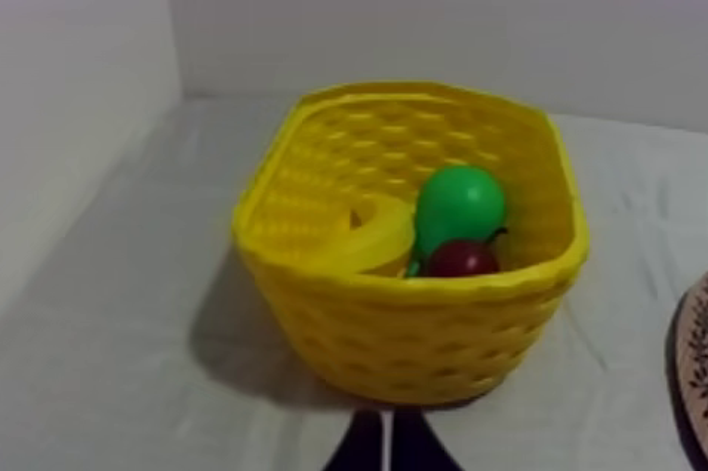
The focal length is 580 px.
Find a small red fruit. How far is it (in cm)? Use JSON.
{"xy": [464, 259], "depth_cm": 36.2}
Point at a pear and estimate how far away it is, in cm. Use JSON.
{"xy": [458, 205], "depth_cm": 39.9}
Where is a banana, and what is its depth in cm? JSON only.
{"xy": [373, 237], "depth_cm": 39.8}
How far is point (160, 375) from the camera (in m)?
0.365
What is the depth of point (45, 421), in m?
0.334
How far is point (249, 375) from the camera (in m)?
0.361
